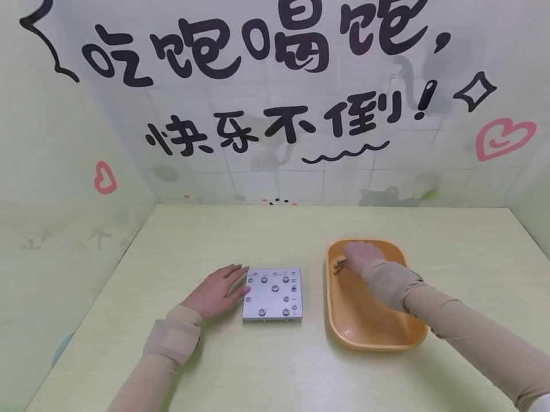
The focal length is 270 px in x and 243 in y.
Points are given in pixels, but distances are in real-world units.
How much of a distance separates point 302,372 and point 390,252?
310 mm

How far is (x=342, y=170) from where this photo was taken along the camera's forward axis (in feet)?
2.242

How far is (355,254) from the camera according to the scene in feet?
1.606

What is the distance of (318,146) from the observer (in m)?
0.629

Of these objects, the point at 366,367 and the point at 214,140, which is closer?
the point at 366,367

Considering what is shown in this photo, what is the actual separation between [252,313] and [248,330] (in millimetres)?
49

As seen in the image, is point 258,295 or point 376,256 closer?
point 376,256

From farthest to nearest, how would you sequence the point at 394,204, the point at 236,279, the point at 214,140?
1. the point at 394,204
2. the point at 214,140
3. the point at 236,279

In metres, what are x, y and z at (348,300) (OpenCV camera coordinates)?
(0.153, 0.218, 0.568)

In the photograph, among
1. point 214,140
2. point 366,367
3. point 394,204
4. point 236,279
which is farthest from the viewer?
point 394,204

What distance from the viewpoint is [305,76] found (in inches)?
19.94

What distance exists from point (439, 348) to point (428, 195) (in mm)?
416

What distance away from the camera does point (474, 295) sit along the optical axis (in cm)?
54.4

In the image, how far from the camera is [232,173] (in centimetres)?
72.5

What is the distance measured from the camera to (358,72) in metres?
0.489

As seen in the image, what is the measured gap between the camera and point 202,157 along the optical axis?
2.233ft

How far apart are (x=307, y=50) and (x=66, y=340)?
2.465 feet

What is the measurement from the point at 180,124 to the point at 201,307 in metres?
0.420

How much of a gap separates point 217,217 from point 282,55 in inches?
19.05

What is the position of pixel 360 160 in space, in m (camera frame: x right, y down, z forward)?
(0.207, -0.122, 0.655)

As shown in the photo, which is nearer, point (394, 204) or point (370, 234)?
point (370, 234)

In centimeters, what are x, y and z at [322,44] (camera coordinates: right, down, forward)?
(8.1, -30.4, 46.3)

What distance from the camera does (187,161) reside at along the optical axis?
695 millimetres
